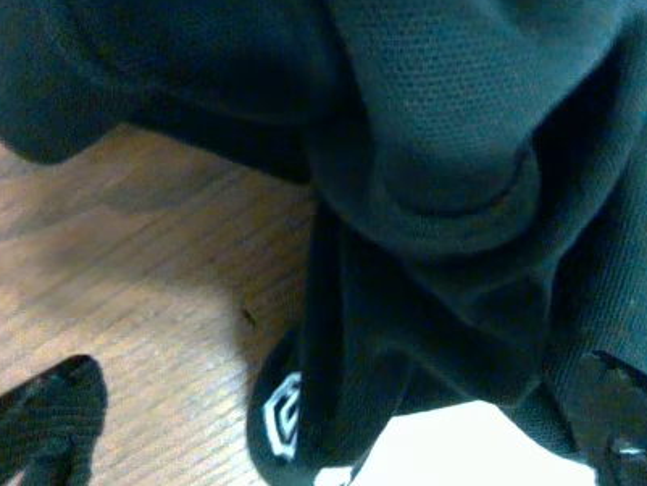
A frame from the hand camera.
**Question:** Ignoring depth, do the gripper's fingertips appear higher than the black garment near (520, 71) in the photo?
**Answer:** No

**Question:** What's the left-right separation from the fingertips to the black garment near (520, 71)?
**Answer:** Right 1.0 in

